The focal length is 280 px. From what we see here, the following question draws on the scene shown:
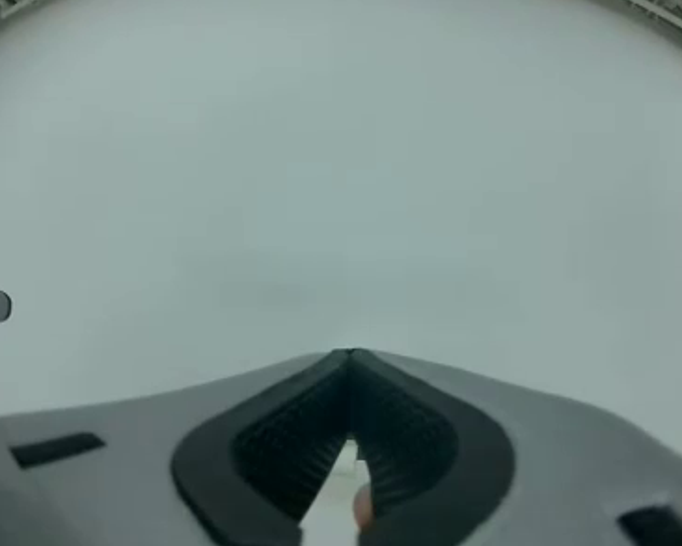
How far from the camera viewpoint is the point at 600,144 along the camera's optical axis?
51.3 cm

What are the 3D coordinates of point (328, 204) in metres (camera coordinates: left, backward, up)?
(0.022, -0.486, 0.122)

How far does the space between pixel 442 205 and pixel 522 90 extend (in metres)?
0.431

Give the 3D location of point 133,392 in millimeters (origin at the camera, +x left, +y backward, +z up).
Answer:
(364, -434, -226)

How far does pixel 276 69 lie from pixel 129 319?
61.6cm

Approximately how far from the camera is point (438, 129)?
51.2 cm

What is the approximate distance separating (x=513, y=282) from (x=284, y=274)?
1.333 feet

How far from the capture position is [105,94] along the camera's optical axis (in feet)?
1.766

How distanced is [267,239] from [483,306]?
39.2 cm

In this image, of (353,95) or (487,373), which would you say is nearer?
(487,373)

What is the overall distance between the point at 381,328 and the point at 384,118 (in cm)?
41.3

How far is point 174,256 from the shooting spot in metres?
0.470

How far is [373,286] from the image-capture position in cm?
46.5

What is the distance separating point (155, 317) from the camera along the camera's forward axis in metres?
0.454

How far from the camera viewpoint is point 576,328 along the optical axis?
17.86 inches

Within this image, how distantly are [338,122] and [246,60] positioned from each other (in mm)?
311

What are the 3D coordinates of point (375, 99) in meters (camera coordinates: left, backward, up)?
(-0.074, -0.523, 0.369)

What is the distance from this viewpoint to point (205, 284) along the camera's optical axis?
18.25 inches

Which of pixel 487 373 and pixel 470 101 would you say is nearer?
pixel 487 373

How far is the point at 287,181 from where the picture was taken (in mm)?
492

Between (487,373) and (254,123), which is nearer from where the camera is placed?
(487,373)
